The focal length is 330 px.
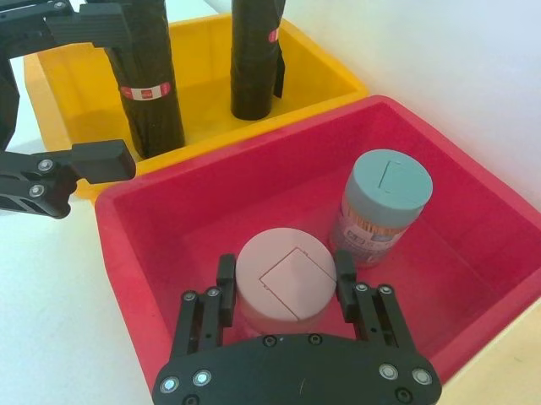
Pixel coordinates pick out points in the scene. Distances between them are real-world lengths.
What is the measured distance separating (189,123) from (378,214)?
0.221m

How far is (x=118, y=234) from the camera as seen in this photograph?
0.582 ft

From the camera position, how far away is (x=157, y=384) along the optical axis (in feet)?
0.324

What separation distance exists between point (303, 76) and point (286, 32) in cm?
4.6

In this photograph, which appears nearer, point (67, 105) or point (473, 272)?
point (473, 272)

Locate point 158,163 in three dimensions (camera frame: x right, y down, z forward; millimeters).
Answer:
(-72, -25, 209)

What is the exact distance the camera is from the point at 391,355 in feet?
0.344

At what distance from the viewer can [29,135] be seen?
0.306m

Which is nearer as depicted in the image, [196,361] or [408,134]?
[196,361]

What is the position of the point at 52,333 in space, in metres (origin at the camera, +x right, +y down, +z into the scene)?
(-0.139, 0.083, 0.208)

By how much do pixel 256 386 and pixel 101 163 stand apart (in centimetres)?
9.3

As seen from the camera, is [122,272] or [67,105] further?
[67,105]

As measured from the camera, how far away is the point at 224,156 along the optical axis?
218 mm

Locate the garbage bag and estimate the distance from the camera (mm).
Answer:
[145, 76], 229 mm

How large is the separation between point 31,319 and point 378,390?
0.723ft

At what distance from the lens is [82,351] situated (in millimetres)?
203

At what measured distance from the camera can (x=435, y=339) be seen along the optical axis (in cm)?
22.3

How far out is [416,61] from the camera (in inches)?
10.91
